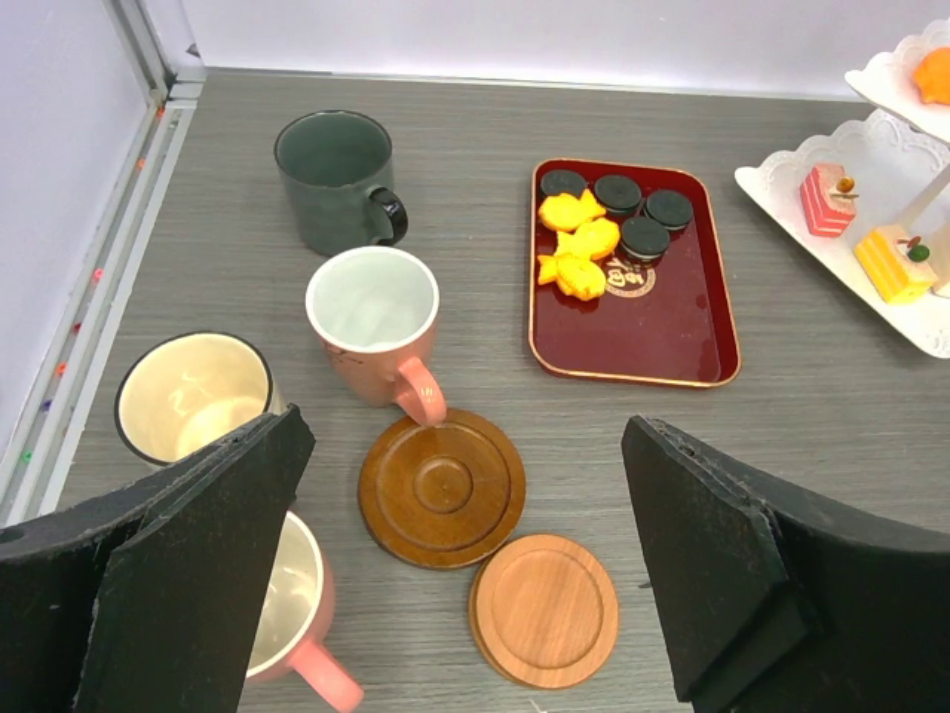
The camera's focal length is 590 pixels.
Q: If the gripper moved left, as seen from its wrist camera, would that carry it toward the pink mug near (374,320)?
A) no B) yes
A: B
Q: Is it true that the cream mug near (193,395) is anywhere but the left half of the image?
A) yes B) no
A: B
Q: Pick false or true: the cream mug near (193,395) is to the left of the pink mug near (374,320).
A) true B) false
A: A
